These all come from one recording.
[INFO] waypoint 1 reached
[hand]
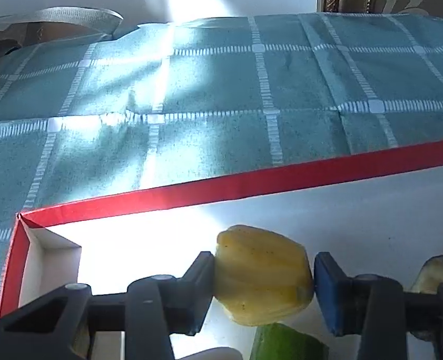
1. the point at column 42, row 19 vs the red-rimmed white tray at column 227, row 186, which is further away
The point at column 42, row 19
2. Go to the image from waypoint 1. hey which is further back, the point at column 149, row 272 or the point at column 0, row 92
The point at column 0, row 92
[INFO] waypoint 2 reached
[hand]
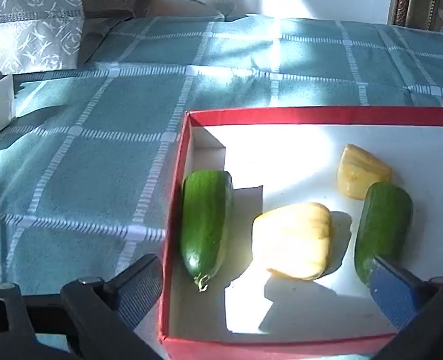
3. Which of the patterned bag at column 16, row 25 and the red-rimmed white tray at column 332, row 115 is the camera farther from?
The patterned bag
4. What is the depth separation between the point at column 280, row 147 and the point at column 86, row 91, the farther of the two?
87 millimetres
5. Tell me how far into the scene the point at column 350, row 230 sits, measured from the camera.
251 millimetres
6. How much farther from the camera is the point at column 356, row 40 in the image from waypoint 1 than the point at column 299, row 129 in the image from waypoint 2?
77 millimetres
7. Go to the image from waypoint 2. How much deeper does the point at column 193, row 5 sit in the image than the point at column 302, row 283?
358 millimetres
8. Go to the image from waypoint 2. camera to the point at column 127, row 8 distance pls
512 millimetres
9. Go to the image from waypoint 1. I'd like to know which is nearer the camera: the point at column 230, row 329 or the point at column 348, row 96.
The point at column 230, row 329
